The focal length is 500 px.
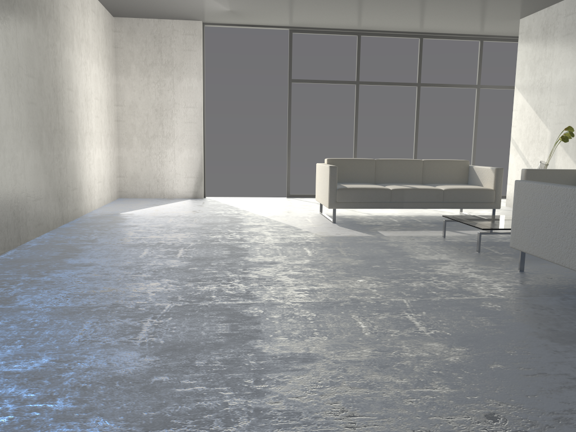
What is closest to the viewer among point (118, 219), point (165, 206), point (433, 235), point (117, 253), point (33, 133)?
point (117, 253)

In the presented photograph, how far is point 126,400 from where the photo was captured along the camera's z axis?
1.54 m

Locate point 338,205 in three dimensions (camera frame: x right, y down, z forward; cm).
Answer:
(52, -11, 514)

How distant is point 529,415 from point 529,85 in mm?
5923

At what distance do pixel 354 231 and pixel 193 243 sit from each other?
1.55 m

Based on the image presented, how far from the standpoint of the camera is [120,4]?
20.4 ft

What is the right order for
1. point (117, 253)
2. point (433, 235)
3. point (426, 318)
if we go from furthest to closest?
point (433, 235) → point (117, 253) → point (426, 318)

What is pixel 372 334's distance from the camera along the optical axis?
2117 millimetres

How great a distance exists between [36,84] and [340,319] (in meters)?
3.34

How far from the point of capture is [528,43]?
644cm

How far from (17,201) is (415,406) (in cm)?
337

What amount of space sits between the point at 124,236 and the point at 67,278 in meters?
1.35

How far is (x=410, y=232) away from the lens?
467 centimetres

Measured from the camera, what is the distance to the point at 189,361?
5.97ft

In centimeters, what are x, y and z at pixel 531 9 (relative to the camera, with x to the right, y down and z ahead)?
(301, -255, 616)

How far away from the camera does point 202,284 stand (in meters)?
2.83

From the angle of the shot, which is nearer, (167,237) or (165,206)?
(167,237)

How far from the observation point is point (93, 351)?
1900 mm

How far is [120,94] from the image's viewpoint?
6996 mm

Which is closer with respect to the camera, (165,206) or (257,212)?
(257,212)

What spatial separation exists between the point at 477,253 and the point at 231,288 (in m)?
2.03

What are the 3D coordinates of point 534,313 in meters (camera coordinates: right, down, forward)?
(1.19, 0.47, 2.42)
